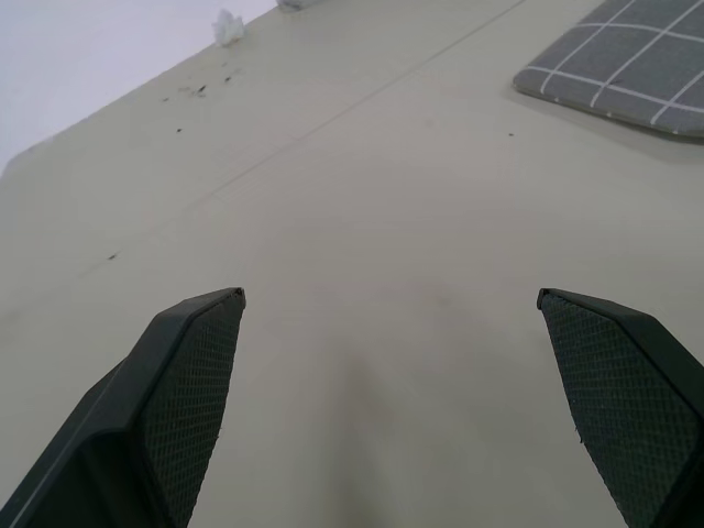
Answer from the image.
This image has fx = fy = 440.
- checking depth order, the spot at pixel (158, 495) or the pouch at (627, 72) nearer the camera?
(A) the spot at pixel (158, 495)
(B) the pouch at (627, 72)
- A
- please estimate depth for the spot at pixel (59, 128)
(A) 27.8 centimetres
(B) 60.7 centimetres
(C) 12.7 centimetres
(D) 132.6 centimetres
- B
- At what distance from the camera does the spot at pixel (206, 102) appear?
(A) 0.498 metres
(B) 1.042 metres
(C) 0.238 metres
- A
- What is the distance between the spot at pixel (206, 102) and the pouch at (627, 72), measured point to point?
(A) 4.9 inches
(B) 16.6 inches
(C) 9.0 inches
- B
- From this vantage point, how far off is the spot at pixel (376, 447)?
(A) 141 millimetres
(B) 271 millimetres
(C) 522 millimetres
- A
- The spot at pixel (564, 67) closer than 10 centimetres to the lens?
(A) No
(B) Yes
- A
